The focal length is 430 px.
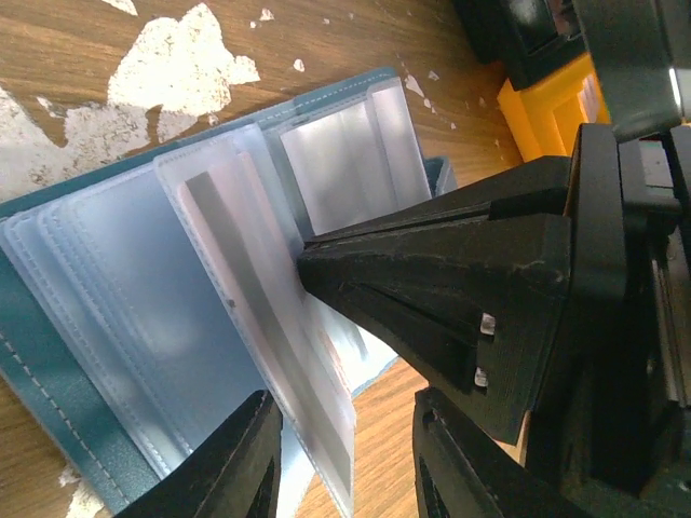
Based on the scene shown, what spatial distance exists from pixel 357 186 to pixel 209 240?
0.247 ft

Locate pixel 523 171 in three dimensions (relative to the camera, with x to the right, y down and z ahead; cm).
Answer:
(4.7, -2.4, 11.0)

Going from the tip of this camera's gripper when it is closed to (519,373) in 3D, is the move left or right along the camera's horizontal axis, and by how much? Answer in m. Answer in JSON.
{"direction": "right", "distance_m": 0.038}

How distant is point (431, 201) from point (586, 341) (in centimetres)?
5.6

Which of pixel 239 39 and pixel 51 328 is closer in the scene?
pixel 51 328

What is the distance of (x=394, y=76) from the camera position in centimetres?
16.0

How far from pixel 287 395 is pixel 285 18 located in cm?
12.2

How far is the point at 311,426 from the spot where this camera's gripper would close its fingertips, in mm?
14

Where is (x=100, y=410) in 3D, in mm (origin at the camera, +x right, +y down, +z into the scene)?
(-57, 35, 99)

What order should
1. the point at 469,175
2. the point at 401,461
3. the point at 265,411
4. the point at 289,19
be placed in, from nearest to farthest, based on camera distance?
the point at 265,411
the point at 289,19
the point at 401,461
the point at 469,175

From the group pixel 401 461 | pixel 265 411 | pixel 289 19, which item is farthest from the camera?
pixel 401 461

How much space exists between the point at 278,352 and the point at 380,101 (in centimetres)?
9.2

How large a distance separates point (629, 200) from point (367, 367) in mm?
98

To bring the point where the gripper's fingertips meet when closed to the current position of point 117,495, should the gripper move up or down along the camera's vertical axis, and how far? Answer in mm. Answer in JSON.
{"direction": "down", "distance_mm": 22}

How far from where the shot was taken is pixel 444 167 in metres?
0.173

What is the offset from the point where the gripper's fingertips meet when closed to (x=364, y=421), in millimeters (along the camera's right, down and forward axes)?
(7, 27, 69)

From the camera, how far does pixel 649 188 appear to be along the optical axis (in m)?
0.092

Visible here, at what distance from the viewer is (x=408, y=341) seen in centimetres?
12.5

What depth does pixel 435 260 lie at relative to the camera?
94mm

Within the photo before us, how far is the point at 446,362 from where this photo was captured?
122mm

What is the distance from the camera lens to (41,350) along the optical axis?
0.300 feet

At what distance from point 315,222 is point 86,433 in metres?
0.086

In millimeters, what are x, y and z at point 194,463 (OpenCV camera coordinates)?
(-22, 30, 62)

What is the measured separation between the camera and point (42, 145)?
9.3 cm

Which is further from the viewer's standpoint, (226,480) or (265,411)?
(265,411)

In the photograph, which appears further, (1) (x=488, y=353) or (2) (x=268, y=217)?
(2) (x=268, y=217)

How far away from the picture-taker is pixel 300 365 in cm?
11.0
